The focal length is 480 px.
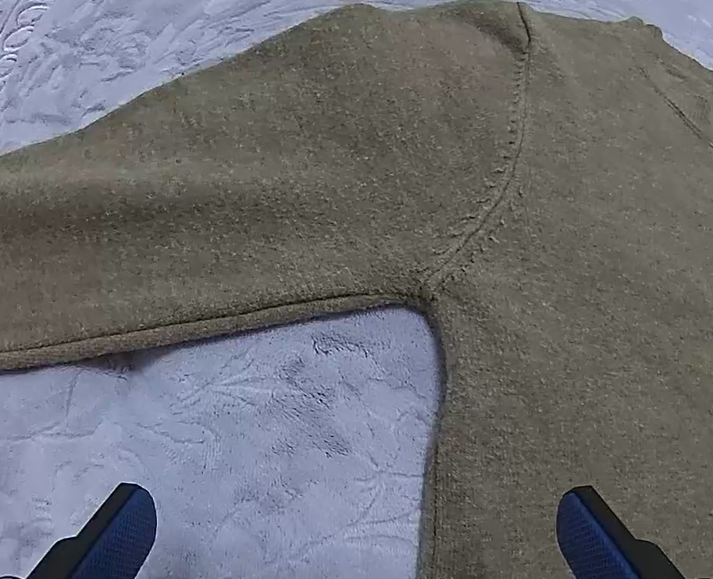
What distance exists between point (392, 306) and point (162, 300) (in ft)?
0.31

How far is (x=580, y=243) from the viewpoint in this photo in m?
0.21

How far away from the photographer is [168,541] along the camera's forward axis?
0.514 ft

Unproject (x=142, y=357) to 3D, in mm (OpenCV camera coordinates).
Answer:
(-87, 26, 181)

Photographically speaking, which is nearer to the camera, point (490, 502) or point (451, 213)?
point (490, 502)

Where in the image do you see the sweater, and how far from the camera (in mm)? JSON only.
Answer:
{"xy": [661, 325], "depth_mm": 196}

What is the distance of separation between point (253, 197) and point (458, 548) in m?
0.17

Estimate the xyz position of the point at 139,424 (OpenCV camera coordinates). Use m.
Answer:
(-0.086, 0.052, 0.172)

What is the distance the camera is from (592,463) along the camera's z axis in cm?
17.4

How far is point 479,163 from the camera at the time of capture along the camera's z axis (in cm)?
21.5

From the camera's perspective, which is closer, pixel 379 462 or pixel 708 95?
pixel 379 462

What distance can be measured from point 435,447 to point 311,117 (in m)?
0.16

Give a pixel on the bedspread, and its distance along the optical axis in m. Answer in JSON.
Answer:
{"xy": [233, 481], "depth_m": 0.167}

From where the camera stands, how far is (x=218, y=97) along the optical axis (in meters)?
0.22

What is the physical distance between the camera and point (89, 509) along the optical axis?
0.16m

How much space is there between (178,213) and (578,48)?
0.25 meters

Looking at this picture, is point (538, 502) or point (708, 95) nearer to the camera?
point (538, 502)

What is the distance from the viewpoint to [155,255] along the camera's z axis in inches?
7.59

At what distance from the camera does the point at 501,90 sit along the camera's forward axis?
0.23 metres
